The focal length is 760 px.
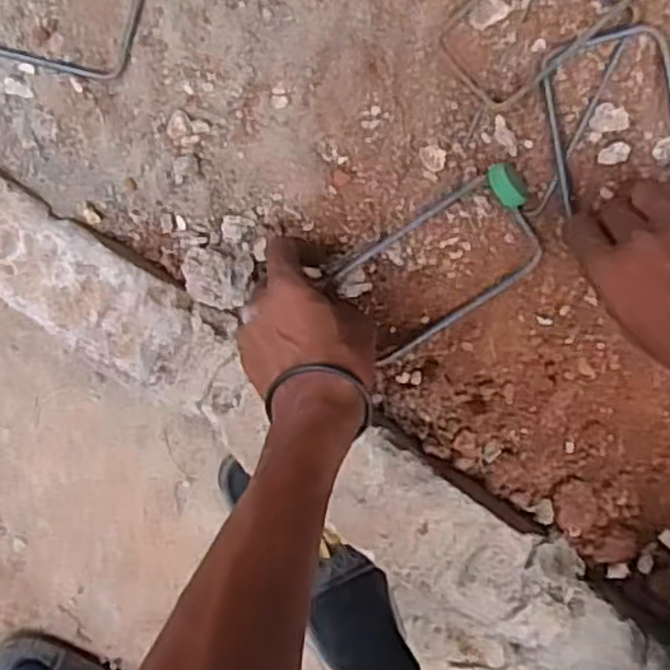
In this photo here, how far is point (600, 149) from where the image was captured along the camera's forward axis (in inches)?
20.36

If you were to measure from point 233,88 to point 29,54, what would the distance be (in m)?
0.14

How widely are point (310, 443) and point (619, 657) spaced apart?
32.0cm

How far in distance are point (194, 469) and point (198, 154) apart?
1.142 feet

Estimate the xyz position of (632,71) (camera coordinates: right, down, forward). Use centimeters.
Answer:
(18.6, -17.1, 50.2)

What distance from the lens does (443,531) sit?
544 millimetres

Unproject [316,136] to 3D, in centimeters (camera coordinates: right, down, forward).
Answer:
(-1.5, -13.8, 51.3)

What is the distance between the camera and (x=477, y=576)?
1.813ft

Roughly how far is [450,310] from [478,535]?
0.15 metres

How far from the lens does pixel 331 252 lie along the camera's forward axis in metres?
0.53

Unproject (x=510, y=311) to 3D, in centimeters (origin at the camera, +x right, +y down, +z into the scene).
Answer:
(11.6, -2.0, 54.9)

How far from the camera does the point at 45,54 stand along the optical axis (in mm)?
473

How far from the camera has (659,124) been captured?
0.51 meters

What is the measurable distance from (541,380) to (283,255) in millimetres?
213

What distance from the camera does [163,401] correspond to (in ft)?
1.75

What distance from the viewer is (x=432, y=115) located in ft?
1.66

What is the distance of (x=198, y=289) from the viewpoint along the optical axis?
516 mm

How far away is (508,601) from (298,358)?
24.6 cm
